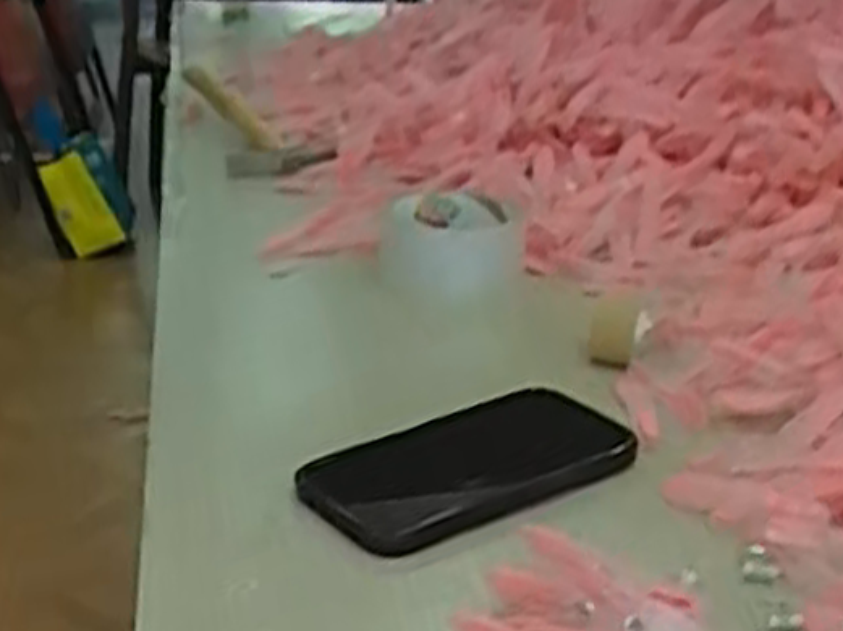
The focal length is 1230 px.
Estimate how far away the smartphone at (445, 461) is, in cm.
56.3
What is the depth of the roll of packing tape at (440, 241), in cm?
83.3
